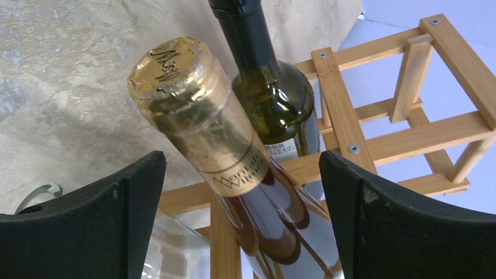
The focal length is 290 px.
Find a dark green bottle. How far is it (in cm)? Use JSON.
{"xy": [271, 86], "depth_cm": 21.0}
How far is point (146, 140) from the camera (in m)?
0.258
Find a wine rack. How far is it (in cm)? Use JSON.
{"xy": [474, 128], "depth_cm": 20.3}
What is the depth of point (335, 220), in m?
0.126
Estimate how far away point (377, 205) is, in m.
0.086
